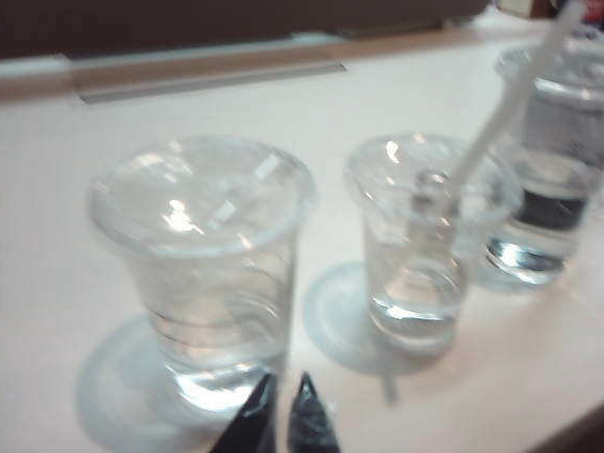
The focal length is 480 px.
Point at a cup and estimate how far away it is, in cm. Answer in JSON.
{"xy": [202, 215], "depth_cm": 20.1}
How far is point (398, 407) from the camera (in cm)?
26.7
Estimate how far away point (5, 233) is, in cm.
38.0
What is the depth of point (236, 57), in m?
0.776
